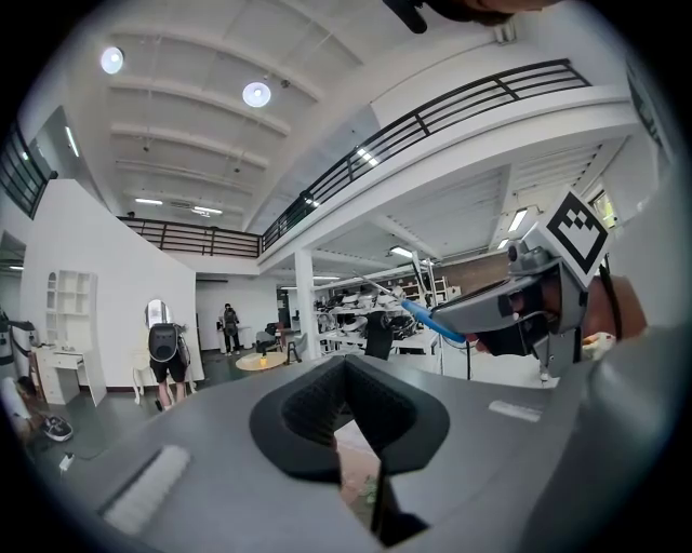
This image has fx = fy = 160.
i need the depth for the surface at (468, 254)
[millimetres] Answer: Roughly 5364 mm from the viewpoint.
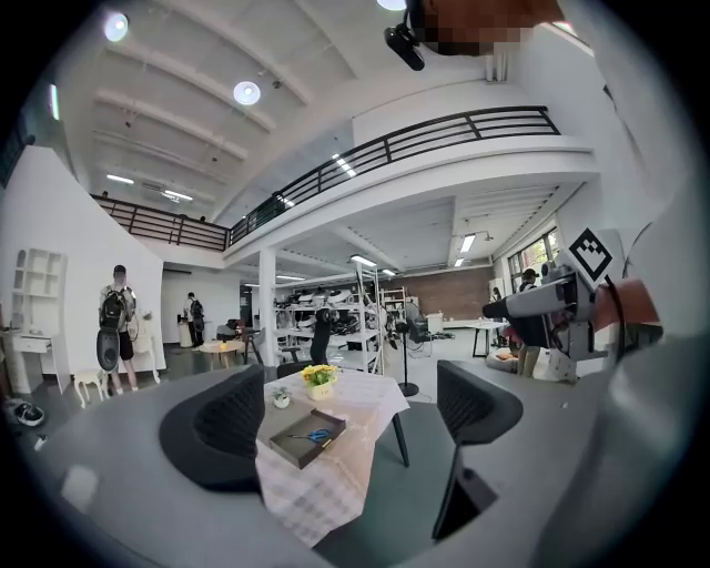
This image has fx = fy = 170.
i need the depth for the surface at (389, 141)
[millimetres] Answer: Roughly 2150 mm from the viewpoint.
